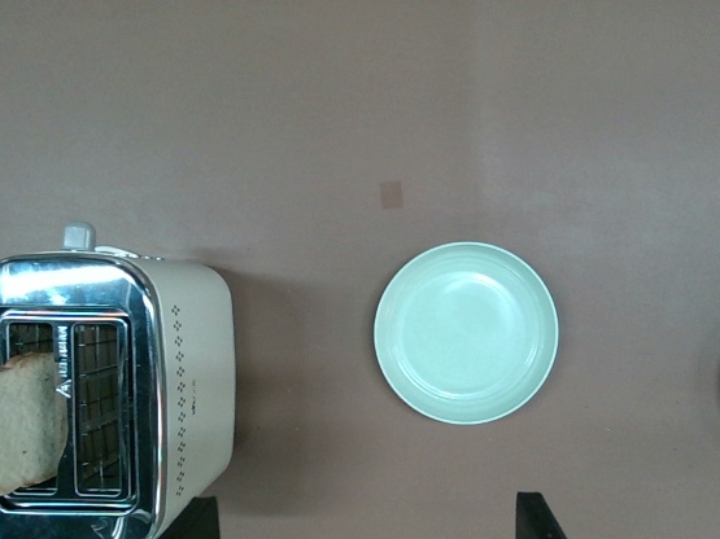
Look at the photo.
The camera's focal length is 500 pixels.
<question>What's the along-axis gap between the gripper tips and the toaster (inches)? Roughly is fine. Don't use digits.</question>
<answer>Nine inches</answer>
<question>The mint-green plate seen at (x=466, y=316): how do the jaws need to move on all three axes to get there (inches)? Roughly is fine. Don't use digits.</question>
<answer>Three inches right, one inch up, sixteen inches forward</answer>
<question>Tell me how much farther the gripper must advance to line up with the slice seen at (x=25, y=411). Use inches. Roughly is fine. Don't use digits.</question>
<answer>Nine inches</answer>
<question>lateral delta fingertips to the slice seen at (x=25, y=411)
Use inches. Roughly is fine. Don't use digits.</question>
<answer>Eleven inches left</answer>
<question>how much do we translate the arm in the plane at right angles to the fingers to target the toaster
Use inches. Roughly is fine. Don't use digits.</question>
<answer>Eight inches left, one inch up</answer>
